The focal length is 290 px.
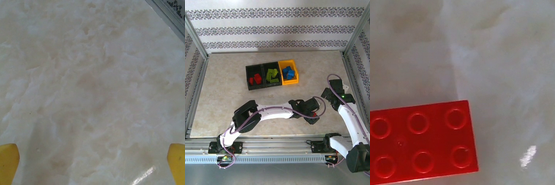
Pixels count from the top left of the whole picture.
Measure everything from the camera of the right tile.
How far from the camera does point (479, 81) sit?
152 millimetres

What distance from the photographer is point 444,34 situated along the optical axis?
152mm

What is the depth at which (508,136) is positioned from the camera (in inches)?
5.92

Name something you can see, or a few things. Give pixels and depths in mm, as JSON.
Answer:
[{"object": "table", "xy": [542, 33], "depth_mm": 165}]

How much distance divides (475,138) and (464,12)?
6.6 cm

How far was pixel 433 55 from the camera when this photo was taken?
0.489 ft

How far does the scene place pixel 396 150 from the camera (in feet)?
0.385

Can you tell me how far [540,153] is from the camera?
15.2 cm

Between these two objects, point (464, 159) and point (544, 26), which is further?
point (544, 26)

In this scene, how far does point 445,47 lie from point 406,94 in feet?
0.104

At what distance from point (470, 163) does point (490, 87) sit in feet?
0.150

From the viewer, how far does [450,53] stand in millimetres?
151

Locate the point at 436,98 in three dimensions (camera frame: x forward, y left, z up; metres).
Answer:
(0.145, 0.013, -0.003)

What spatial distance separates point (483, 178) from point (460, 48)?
66 mm

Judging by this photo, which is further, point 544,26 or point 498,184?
point 544,26

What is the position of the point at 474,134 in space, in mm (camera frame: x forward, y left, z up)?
(147, -6, -21)

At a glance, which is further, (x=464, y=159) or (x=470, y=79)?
(x=470, y=79)

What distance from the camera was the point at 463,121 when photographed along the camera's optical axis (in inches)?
4.89
